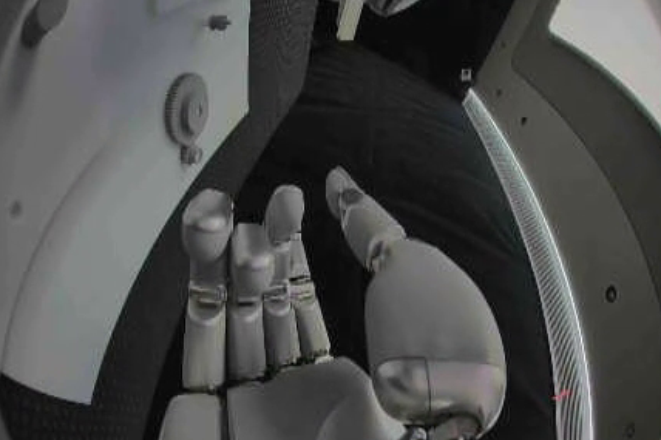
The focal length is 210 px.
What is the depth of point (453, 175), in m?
1.295
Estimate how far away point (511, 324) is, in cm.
82.2
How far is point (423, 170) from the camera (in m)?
1.206
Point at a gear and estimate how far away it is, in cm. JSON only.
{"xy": [187, 110], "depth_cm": 15.7}
